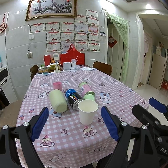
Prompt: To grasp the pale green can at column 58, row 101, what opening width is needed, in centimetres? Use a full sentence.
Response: The physical width of the pale green can at column 58, row 101 comes out to 7.0cm.

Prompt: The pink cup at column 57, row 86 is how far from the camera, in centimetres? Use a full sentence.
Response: The pink cup at column 57, row 86 lies at roughly 48.2cm from the camera.

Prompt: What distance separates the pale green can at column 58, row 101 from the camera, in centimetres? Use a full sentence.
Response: The distance from the camera to the pale green can at column 58, row 101 is 33.2cm.

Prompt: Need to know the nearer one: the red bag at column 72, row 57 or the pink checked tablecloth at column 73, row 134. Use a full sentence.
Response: Looking at the red bag at column 72, row 57 and the pink checked tablecloth at column 73, row 134, what sits nearer the lens is the pink checked tablecloth.

